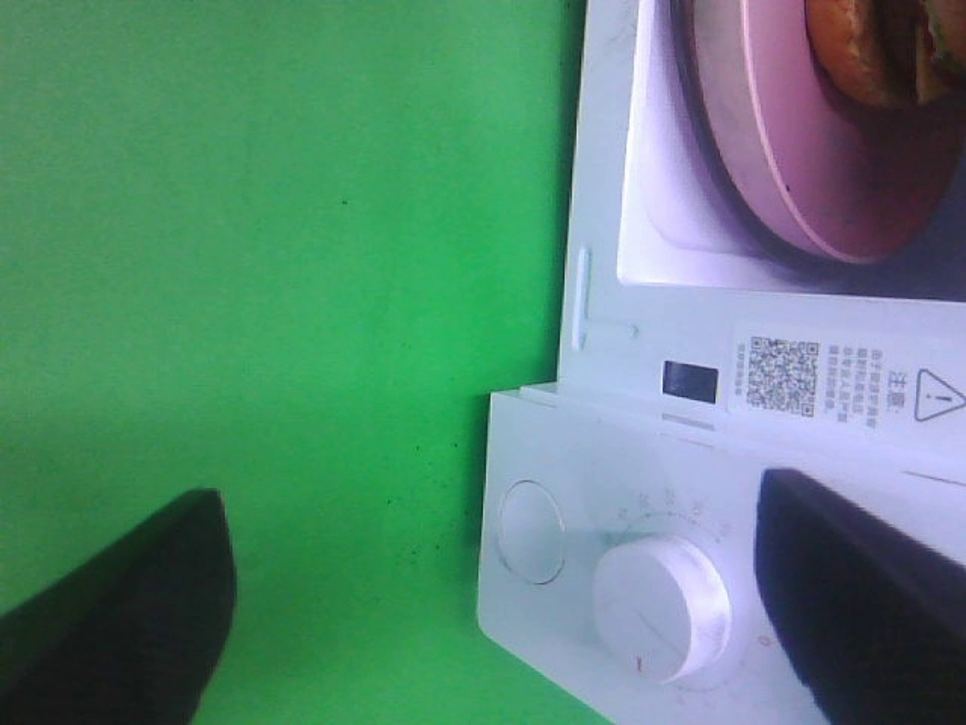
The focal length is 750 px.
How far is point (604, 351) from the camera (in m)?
0.284
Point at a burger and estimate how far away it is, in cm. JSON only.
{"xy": [883, 55], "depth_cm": 31.0}
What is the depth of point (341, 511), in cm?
27.3
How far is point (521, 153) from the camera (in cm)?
30.5
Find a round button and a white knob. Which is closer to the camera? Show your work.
Round button: pixel (530, 532), depth ≈ 27.2 cm
White knob: pixel (661, 603), depth ≈ 20.6 cm
Comparison: 20.6 < 27.2
Closer: white knob
